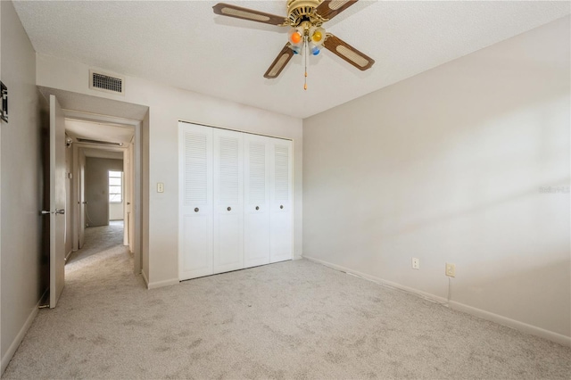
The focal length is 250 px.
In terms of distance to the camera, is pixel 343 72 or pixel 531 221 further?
pixel 343 72

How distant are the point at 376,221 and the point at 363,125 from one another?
1.24 metres

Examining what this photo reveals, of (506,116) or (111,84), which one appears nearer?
(506,116)

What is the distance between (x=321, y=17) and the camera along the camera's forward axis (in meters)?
1.43

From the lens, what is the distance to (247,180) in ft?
11.8

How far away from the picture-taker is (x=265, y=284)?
9.81 ft

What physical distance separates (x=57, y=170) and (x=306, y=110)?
3.05m

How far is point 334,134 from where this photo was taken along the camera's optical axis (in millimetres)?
3635

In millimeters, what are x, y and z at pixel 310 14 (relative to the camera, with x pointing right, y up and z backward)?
(144, 993, -1416)

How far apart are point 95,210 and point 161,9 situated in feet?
27.6

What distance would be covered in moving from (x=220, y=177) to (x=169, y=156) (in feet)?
2.22

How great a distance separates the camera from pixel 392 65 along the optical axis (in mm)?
2482

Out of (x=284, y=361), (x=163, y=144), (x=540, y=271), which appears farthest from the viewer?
(x=163, y=144)

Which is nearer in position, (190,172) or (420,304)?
(420,304)

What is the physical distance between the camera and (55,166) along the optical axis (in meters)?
2.36

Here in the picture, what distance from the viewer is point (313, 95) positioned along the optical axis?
322cm

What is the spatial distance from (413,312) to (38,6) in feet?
12.4

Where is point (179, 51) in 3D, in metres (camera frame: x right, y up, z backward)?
(-0.95, 1.25, -2.25)

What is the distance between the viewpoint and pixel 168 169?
2.96 m

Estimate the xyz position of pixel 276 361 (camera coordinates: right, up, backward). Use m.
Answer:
(-0.06, -1.11, -1.62)

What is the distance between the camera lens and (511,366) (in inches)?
62.8

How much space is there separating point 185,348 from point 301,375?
0.84 meters

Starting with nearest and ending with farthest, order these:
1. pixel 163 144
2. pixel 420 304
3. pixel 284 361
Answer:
pixel 284 361 < pixel 420 304 < pixel 163 144
